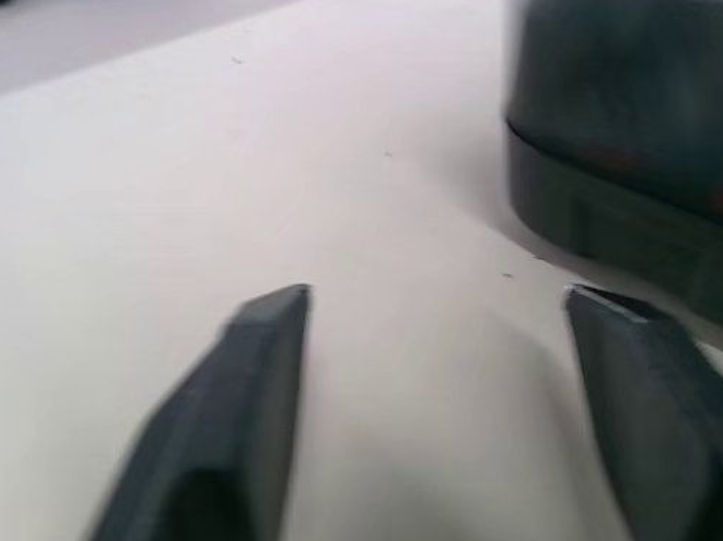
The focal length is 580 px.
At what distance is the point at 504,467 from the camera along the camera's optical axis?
0.311 feet

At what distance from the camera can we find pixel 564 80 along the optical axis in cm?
12.4

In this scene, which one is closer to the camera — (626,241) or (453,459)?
(453,459)

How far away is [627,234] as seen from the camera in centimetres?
12.7

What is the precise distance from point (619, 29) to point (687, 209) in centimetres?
3.9

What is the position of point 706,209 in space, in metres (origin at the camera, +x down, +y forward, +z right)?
(-0.012, 0.110, 0.068)

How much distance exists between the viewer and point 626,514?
80mm

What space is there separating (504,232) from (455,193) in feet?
0.072

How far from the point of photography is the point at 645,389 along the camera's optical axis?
0.071 meters

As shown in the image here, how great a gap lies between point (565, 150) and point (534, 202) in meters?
0.017

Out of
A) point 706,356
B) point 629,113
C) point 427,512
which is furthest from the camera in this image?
point 629,113

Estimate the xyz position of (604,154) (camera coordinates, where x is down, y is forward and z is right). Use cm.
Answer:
(-2.5, 12.2, 5.2)

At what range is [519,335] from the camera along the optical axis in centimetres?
12.1

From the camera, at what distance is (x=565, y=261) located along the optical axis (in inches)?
5.50

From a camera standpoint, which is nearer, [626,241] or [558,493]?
[558,493]

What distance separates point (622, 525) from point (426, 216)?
9.5cm

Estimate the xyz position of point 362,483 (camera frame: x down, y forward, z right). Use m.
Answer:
(0.035, 0.095, 0.000)

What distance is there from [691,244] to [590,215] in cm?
2.3

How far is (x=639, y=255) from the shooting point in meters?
0.128

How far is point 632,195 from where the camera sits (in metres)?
0.120

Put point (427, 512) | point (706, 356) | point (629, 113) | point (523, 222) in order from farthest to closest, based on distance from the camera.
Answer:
point (523, 222), point (629, 113), point (427, 512), point (706, 356)

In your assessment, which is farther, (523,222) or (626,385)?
(523,222)

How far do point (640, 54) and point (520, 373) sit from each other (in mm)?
68
